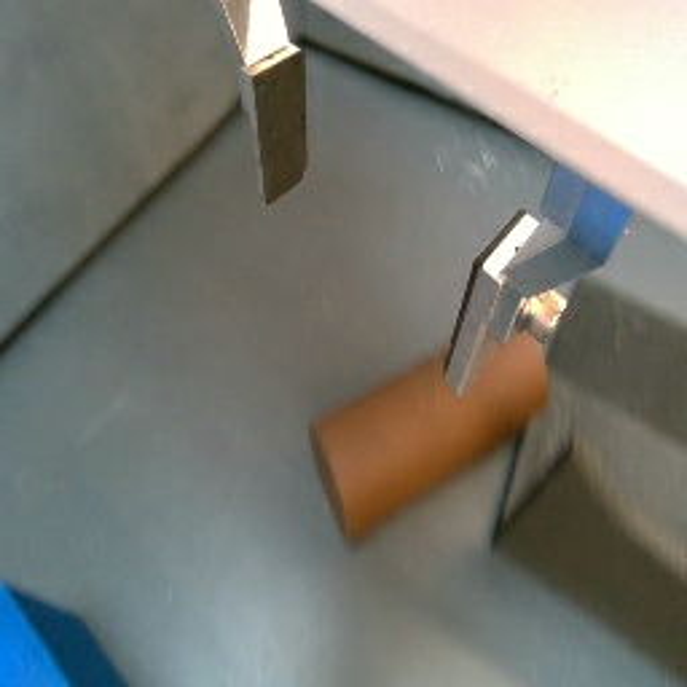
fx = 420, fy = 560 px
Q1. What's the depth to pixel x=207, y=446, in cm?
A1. I'd estimate 20.3 centimetres.

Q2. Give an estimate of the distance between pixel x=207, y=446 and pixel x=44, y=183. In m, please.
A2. 0.149 metres

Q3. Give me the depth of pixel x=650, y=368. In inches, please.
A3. Roughly 7.8 inches.

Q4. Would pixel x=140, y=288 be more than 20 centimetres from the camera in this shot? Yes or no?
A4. yes

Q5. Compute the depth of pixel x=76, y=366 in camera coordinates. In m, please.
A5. I'd estimate 0.222 metres.

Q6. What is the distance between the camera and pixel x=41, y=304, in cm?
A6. About 23.6 centimetres from the camera.

